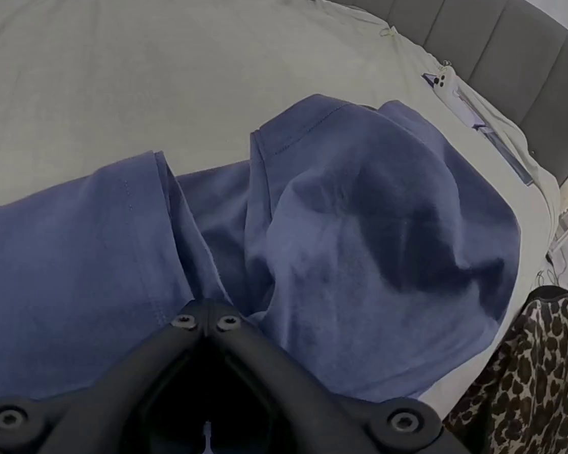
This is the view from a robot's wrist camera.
Determine whether the spot at 280,63 or the spot at 409,223 is closer to the camera.
A. the spot at 280,63
B. the spot at 409,223
B
How far does the spot at 28,128 sit from the spot at 97,8?
A. 0.091 meters
B. 0.220 meters
C. 0.142 meters
D. 0.343 meters
D
The spot at 280,63 is how far from the spot at 409,223?
A. 0.282 meters
B. 0.444 meters
A
Tell me: the spot at 94,167 or the spot at 224,30, which is nearer the camera?
A. the spot at 224,30
B. the spot at 94,167
B
From the camera's point of view, is the spot at 97,8 or the spot at 232,220 farther away?
A. the spot at 232,220
B. the spot at 97,8
B
Taking depth into account, what's the distance between the spot at 232,220 and the spot at 94,167?
A. 0.058 meters
B. 0.097 meters
B
Tell me the distance from the camera to the spot at 28,128.
A. 0.141 meters
B. 0.091 meters
C. 0.058 meters
A
